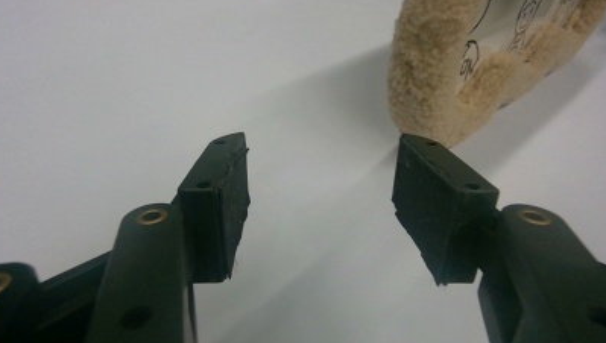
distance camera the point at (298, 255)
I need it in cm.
15.6
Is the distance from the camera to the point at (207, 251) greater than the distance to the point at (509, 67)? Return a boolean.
false
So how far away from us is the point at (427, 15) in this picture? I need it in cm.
13.5
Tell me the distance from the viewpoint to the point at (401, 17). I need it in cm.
14.6
